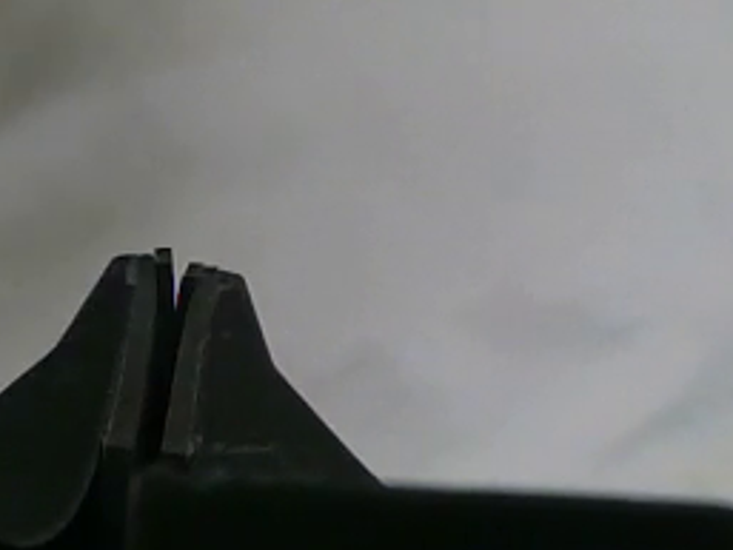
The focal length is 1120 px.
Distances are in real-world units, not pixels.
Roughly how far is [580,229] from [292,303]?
0.068 metres

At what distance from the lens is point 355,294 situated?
227mm

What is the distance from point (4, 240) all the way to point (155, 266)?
0.045 meters

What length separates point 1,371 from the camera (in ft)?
0.638

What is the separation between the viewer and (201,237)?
196 millimetres

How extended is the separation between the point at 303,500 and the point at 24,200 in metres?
0.147

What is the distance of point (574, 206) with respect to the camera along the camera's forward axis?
24.3cm

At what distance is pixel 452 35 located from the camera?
19.2 centimetres

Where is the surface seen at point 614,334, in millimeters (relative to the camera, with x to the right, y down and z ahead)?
(60, 14, 287)

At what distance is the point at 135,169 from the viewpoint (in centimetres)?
17.8

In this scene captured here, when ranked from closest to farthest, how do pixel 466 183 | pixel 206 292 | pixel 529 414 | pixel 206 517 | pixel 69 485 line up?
1. pixel 206 517
2. pixel 69 485
3. pixel 206 292
4. pixel 466 183
5. pixel 529 414

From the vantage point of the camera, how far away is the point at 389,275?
0.228 metres

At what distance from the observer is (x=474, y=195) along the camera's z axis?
0.736 ft

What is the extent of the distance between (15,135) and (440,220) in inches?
3.61

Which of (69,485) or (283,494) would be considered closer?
(283,494)

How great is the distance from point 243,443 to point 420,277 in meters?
0.147

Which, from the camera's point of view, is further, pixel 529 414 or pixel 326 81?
pixel 529 414

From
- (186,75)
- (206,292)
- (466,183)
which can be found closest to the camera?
(206,292)

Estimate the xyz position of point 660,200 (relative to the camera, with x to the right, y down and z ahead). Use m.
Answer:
(0.064, -0.017, 0.257)

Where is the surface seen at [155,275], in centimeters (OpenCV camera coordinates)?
(-2.6, 0.0, 13.9)

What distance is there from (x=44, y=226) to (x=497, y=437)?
0.499ft

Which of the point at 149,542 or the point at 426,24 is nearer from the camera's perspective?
the point at 149,542

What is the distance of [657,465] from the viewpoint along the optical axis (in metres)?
0.345
